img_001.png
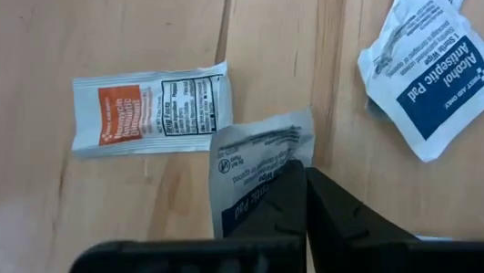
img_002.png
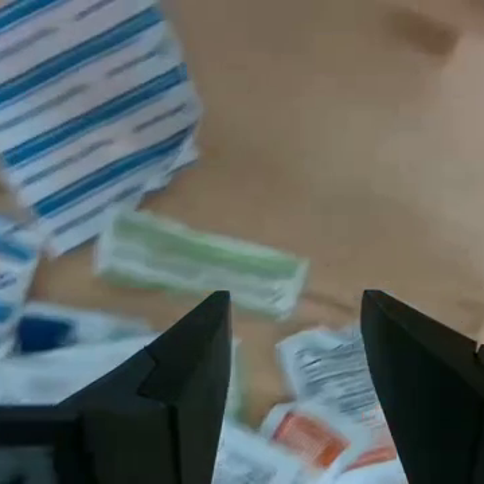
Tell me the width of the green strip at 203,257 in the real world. 2.0 cm
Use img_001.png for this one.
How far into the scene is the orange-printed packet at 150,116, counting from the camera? 11.0 cm
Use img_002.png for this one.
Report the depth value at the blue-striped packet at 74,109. 12.4 cm
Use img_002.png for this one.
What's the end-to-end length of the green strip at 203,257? 6.3 cm
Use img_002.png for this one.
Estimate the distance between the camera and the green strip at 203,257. 13.4 cm
